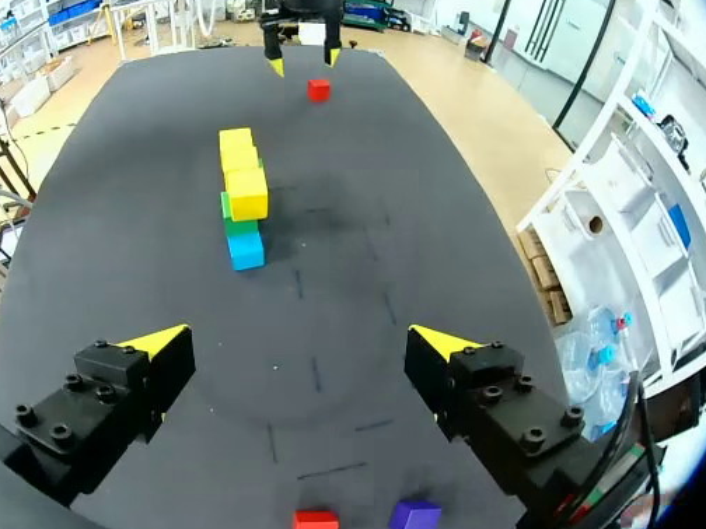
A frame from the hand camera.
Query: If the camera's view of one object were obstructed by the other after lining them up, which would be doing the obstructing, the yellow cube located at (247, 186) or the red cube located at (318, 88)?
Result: The yellow cube
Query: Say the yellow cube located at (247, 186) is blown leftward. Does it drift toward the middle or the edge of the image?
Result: The edge
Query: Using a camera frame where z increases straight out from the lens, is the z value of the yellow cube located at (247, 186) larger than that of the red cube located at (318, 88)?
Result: No
